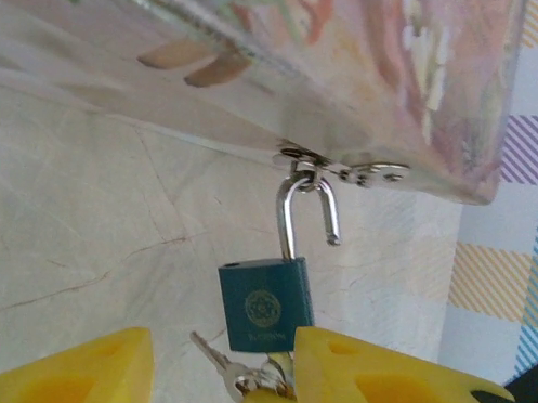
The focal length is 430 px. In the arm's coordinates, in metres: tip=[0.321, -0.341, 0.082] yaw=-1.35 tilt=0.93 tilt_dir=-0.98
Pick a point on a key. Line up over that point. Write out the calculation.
Key: at (241, 379)
Going straight down, the gripper lands at: (68, 284)
Offset right in the picture ≈ 0.027 m
Offset up in the picture ≈ -0.027 m
Picture right, in the arm's axes = (cos(yaw), sin(yaw)) = (cos(-1.35), sin(-1.35)) = (0.219, -0.976)
Picture up, in the arm's axes = (-sin(yaw), cos(yaw)) = (0.976, 0.219)
Move = offset right · picture right + offset up · picture up = 0.027 · (0.219, -0.976) + (-0.027) · (0.976, 0.219) = (-0.020, -0.032) m
New position = tip + move = (0.321, -0.341) + (-0.020, -0.032) = (0.301, -0.373) m
Distance to move = √((-0.020)² + (-0.032)²) = 0.038 m
Already lined up (within 0.02 m)? 0.038 ≥ 0.02, so no
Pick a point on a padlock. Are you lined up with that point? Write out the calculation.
Padlock: at (265, 293)
Going straight down, the gripper lands at: (68, 284)
Offset right in the picture ≈ 0.027 m
Offset up in the picture ≈ 0.002 m
Picture right, in the arm's axes = (cos(yaw), sin(yaw)) = (cos(-1.35), sin(-1.35)) = (0.219, -0.976)
Picture up, in the arm's axes = (-sin(yaw), cos(yaw)) = (0.976, 0.219)
Move = offset right · picture right + offset up · picture up = 0.027 · (0.219, -0.976) + 0.002 · (0.976, 0.219) = (0.008, -0.026) m
New position = tip + move = (0.321, -0.341) + (0.008, -0.026) = (0.329, -0.367) m
Distance to move = √(0.008² + (-0.026)²) = 0.027 m
Lined up (within 0.02 m)? 0.027 ≥ 0.02, so no
